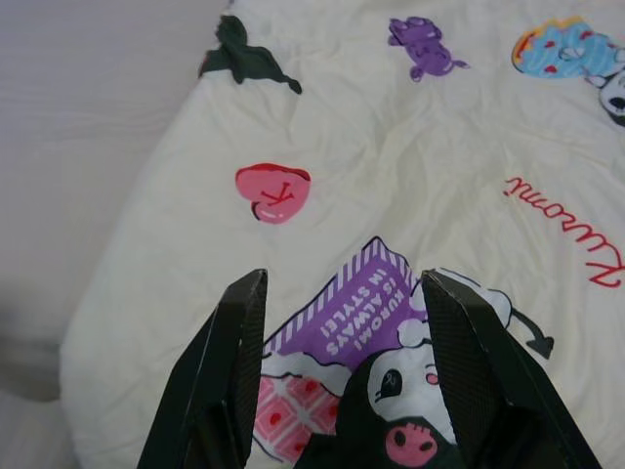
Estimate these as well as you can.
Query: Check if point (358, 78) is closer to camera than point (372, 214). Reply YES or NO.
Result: NO.
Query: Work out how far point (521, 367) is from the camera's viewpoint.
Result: 7.4 centimetres.
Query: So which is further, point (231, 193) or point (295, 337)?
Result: Point (231, 193).
